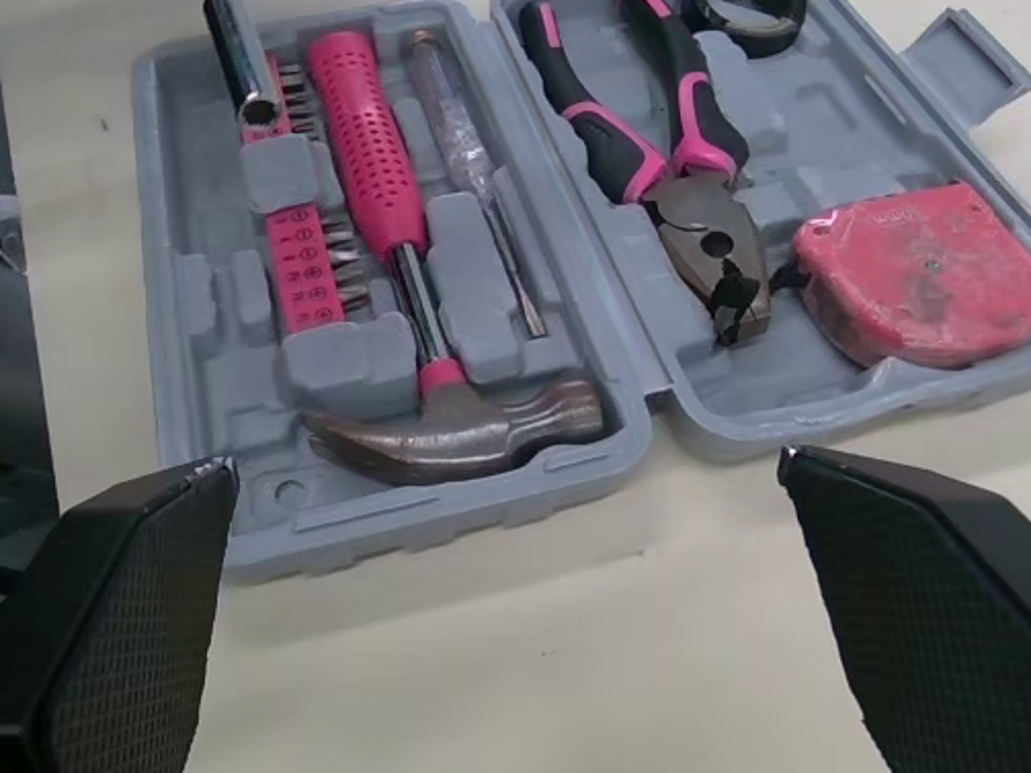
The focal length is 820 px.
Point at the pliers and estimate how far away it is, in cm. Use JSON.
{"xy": [708, 230], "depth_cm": 23.4}
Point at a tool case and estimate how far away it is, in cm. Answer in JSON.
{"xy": [845, 117], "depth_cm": 26.3}
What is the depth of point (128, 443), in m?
0.225
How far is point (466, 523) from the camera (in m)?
0.196
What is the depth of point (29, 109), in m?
0.303
